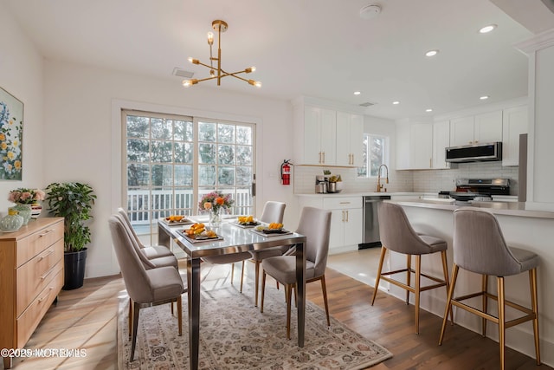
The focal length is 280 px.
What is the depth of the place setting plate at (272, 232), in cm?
222.1
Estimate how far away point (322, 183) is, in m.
5.17
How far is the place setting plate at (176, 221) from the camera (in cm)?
282.0
